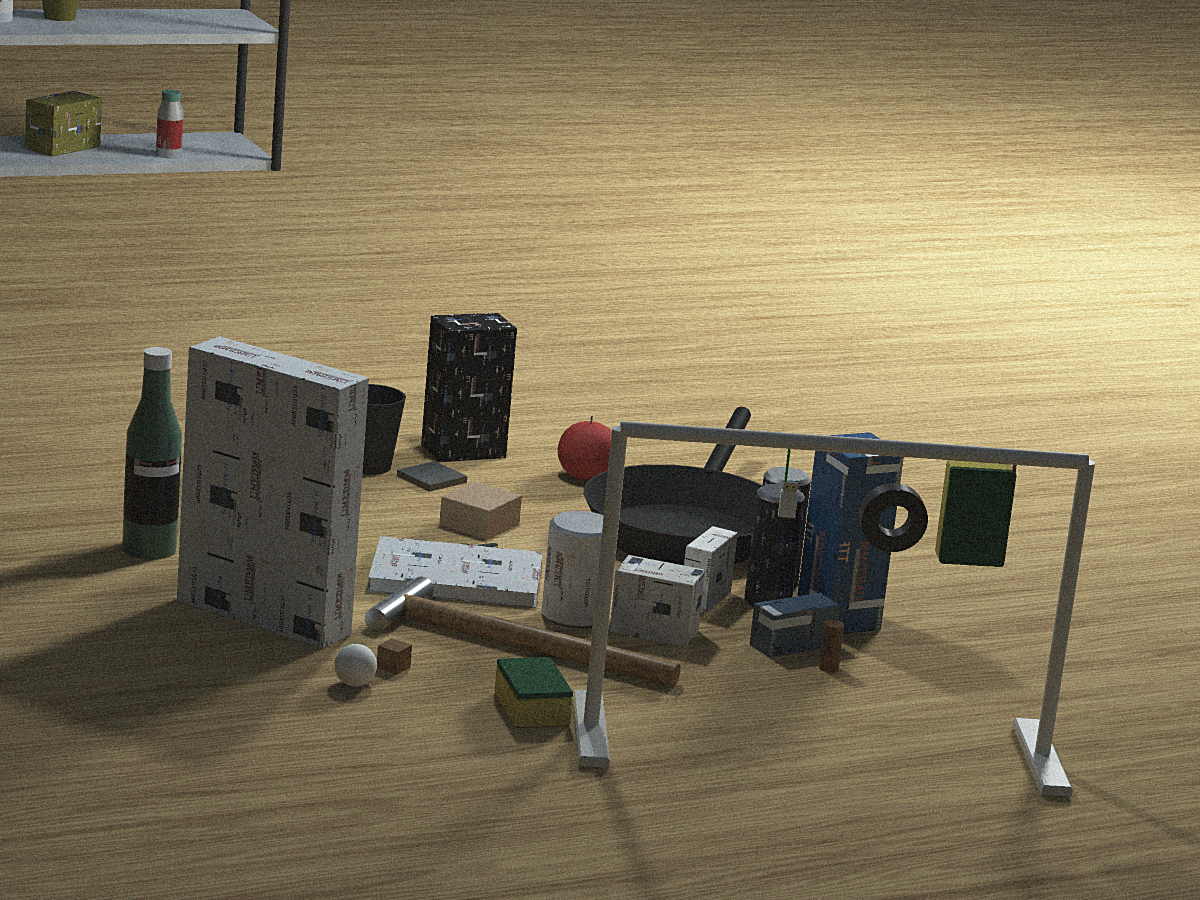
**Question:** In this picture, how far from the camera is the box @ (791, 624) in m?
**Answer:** 3.19

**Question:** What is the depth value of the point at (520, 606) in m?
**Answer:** 3.27

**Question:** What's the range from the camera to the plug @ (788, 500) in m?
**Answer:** 2.89

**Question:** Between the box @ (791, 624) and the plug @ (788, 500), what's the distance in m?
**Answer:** 0.33

